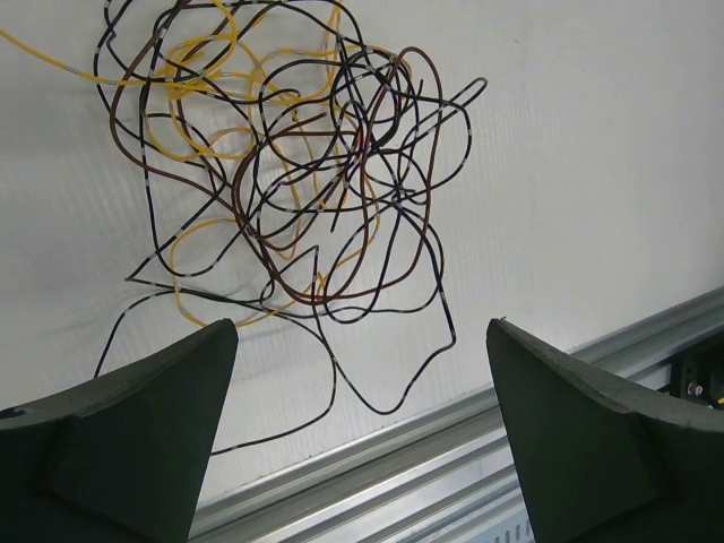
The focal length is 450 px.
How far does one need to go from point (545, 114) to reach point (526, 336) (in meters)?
0.219

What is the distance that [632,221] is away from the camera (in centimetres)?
34.0

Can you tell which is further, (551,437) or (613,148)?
(613,148)

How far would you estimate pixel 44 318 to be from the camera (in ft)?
0.668

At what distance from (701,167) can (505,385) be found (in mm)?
359

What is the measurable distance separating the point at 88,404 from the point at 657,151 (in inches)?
15.74

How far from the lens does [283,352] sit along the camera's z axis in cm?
25.3

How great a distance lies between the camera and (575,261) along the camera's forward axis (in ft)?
1.067

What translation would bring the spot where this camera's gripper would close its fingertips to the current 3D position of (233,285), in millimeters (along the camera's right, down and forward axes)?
(-58, -16, 83)

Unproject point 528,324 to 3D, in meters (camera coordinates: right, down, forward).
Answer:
(0.132, 0.030, 0.322)

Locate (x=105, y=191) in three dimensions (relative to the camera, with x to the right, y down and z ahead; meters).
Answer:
(-0.108, -0.041, 0.200)

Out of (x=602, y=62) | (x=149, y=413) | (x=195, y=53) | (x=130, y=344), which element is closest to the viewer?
(x=149, y=413)

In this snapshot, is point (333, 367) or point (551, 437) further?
point (333, 367)

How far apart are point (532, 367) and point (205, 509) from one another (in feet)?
0.745

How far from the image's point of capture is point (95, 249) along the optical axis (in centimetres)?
20.4

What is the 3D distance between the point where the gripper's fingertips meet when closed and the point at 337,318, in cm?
11.1

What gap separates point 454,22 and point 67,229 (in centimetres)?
22.4

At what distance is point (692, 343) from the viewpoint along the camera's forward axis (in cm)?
41.1

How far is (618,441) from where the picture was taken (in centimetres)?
7.2

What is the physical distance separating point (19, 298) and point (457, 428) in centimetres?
27.6

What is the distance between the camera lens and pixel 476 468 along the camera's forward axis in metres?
0.336

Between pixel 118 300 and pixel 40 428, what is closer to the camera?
pixel 40 428

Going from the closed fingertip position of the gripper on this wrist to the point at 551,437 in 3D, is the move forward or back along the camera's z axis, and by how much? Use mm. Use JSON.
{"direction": "back", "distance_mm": 52}

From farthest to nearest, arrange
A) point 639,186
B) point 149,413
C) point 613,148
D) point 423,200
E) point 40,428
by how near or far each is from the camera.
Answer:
point 639,186
point 613,148
point 423,200
point 149,413
point 40,428

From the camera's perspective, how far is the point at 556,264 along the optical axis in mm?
318

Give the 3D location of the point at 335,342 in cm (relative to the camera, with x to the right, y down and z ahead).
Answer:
(-0.8, 3.5, 26.4)

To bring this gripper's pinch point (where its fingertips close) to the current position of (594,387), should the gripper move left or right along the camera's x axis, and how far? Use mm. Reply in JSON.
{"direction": "right", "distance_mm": 50}
